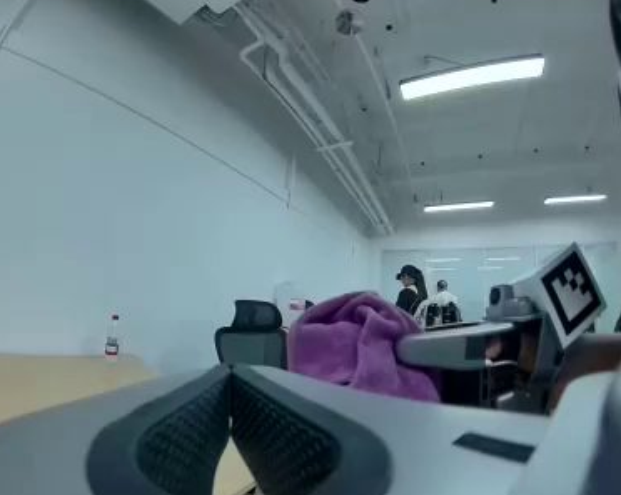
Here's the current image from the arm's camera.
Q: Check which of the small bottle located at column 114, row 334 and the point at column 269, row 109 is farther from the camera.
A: point at column 269, row 109
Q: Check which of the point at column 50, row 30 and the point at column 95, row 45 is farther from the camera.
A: point at column 95, row 45
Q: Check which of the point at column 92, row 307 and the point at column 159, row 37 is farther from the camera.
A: point at column 159, row 37
